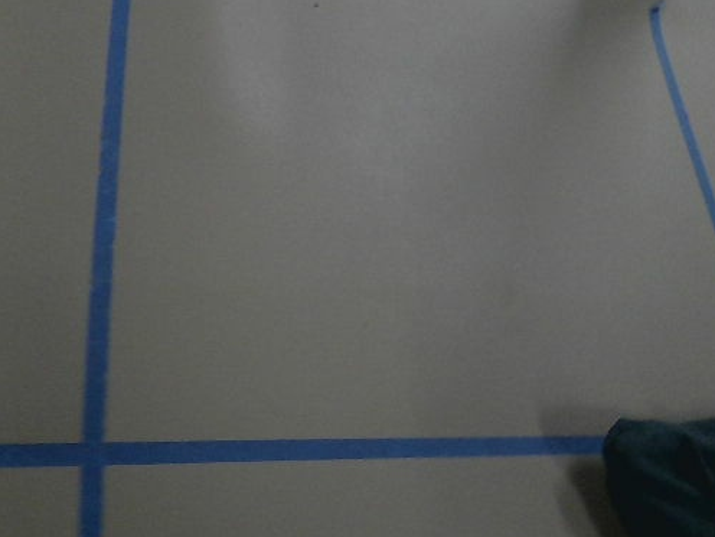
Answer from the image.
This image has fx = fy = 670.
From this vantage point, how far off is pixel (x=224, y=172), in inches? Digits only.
14.2
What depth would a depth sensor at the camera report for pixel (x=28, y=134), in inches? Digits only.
12.9
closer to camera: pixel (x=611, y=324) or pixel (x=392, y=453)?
pixel (x=392, y=453)
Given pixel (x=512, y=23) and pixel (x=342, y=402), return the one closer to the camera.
pixel (x=342, y=402)
